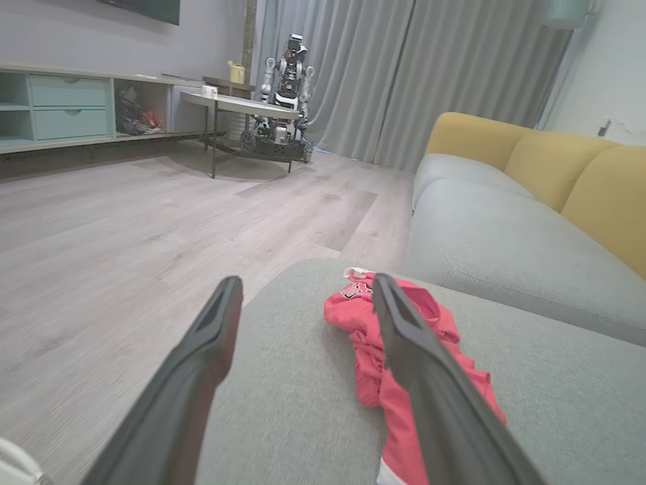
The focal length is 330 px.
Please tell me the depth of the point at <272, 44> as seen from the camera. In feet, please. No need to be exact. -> 12
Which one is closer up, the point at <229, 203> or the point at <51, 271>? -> point at <51, 271>
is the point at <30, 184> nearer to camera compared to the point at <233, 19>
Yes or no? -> Yes
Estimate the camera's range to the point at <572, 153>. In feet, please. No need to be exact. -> 5
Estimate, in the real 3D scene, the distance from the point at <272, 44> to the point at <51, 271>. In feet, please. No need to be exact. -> 12
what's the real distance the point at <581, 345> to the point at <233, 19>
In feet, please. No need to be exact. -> 12
